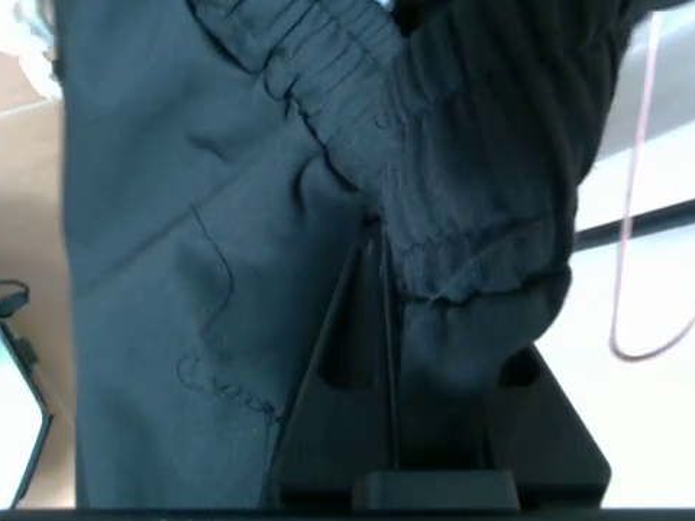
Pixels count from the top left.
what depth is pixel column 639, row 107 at Approximately 58.1 cm
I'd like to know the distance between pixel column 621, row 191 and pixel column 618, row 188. Approximately 0.6 cm
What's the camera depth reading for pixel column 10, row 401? Approximately 73.0 cm
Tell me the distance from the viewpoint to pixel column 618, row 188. Approximately 66.6 cm
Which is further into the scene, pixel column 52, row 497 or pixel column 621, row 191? Pixel column 52, row 497
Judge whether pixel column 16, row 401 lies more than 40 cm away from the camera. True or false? True
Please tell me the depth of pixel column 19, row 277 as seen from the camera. Approximately 93.5 cm
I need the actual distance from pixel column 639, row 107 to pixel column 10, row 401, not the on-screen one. Approximately 99.0 cm
